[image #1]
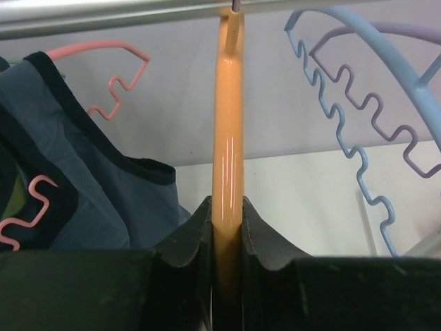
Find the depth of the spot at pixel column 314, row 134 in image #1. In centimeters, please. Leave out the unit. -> 67.5
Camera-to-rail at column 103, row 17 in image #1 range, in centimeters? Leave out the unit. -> 12.0
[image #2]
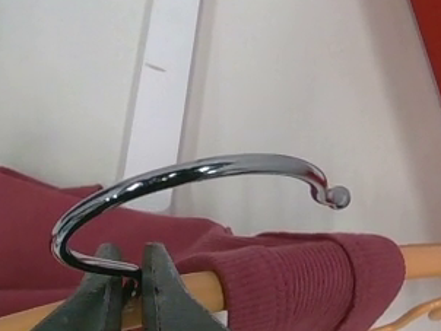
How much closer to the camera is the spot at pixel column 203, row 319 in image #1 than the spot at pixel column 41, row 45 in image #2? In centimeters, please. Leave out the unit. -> 28.2
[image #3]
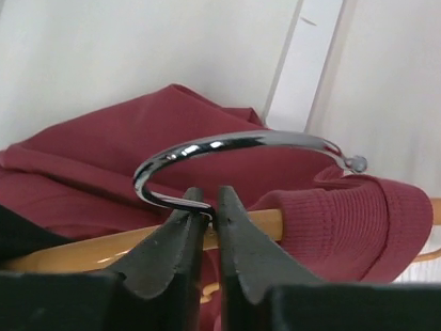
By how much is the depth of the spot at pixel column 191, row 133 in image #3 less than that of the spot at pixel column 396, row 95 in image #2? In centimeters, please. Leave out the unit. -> 8.6
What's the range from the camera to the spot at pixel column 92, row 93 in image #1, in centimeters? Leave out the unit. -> 53.3
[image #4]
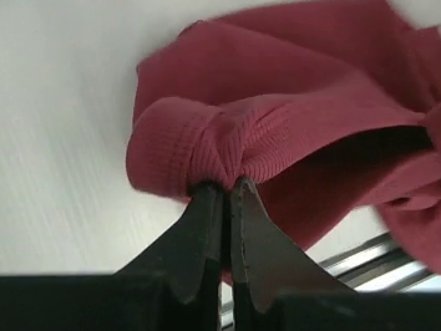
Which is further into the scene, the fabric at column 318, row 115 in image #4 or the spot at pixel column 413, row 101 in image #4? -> spot at pixel column 413, row 101 in image #4
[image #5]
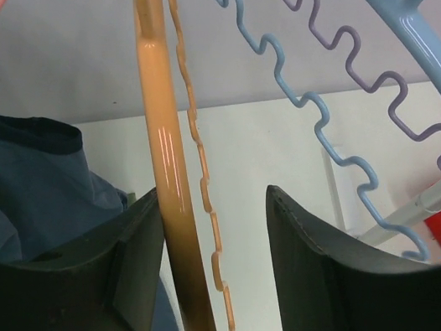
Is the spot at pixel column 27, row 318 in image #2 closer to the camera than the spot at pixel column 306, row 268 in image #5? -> no
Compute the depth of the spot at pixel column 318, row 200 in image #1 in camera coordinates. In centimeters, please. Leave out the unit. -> 64.0
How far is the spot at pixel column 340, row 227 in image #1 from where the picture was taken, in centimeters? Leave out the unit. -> 59.8
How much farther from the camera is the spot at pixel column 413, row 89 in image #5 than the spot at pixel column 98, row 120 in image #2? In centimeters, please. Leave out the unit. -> 34.7
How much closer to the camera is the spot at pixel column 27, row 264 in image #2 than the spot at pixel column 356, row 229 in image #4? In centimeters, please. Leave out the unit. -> 7.7
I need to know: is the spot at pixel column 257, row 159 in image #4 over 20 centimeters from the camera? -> no
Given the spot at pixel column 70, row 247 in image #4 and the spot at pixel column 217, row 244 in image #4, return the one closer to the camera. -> spot at pixel column 217, row 244 in image #4
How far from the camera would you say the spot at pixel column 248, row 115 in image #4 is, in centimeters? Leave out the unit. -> 15.1
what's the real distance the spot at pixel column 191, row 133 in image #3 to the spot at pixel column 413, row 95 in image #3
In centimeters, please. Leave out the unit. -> 16.8
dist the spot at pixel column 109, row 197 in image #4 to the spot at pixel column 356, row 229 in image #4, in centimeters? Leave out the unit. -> 18.0
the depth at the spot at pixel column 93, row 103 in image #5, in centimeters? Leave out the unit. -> 62.2
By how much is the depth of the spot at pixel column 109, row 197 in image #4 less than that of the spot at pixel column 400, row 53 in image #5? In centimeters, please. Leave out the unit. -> 29.8
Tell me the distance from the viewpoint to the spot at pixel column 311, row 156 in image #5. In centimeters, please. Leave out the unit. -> 62.9
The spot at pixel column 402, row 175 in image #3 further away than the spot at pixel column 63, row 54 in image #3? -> no
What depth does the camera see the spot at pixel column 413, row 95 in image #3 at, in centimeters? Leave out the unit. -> 30.9
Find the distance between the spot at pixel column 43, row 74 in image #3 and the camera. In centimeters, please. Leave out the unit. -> 35.5
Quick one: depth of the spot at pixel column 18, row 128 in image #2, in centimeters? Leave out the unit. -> 33.8
